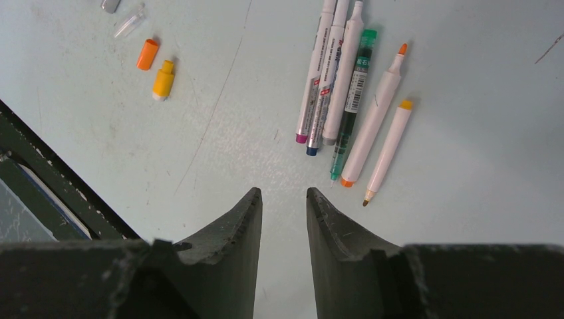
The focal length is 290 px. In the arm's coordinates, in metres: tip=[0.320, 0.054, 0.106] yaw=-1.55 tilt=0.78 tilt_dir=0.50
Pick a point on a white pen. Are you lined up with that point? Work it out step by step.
White pen: at (404, 109)
Going straight down, the gripper lands at: (331, 159)
Gap right in the image ≈ 0.052 m
Gap up in the image ≈ 0.041 m
Image right, in the arm's axes = (cos(yaw), sin(yaw)) = (cos(-1.55), sin(-1.55)) = (0.021, -1.000)
Image up, in the arm's axes = (-sin(yaw), cos(yaw)) = (1.000, 0.021)
Move = gap right × image right + gap up × image up = 0.052 × (0.021, -1.000) + 0.041 × (1.000, 0.021) = (0.042, -0.051) m
Target = tip + move = (0.320, 0.054) + (0.042, -0.051) = (0.362, 0.003) m
Distance to move = √(0.042² + (-0.051)²) = 0.066 m
Lined up (within 0.02 m)? 0.066 ≥ 0.02, so no
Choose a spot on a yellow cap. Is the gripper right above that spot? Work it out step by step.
Yellow cap: at (165, 76)
Going straight down, the gripper lands at: (331, 159)
Gap right in the image ≈ -0.167 m
Gap up in the image ≈ 0.071 m
Image right, in the arm's axes = (cos(yaw), sin(yaw)) = (cos(-1.55), sin(-1.55)) = (0.021, -1.000)
Image up, in the arm's axes = (-sin(yaw), cos(yaw)) = (1.000, 0.021)
Move = gap right × image right + gap up × image up = -0.167 × (0.021, -1.000) + 0.071 × (1.000, 0.021) = (0.067, 0.168) m
Target = tip + move = (0.320, 0.054) + (0.067, 0.168) = (0.387, 0.222) m
Distance to move = √(0.067² + 0.168²) = 0.181 m
Lined up (within 0.02 m)? 0.181 ≥ 0.02, so no
